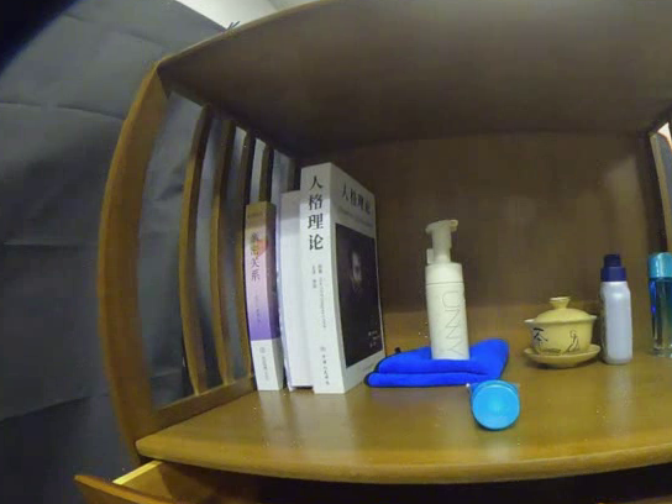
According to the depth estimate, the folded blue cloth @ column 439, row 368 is 0.377 metres from the camera.
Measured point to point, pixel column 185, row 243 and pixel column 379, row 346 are 0.292 metres apart.
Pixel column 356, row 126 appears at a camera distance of 0.532 metres.
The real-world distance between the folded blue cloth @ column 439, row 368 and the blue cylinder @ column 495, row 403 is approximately 0.159 metres.
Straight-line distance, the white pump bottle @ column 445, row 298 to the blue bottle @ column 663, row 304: 0.260 metres.
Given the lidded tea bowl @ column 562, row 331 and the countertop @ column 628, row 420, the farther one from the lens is the lidded tea bowl.
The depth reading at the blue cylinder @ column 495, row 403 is 0.220 metres.
